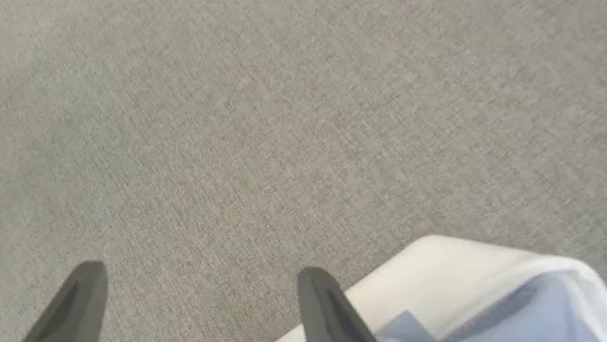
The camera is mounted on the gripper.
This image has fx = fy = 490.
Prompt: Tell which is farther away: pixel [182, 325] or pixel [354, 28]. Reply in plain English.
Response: Pixel [354, 28] lies farther out.

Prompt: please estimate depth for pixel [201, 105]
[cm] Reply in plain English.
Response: 24.0 cm from the camera.

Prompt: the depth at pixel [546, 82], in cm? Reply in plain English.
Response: Its depth is about 21.7 cm.

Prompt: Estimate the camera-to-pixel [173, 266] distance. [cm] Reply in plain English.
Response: Approximately 20.9 cm.

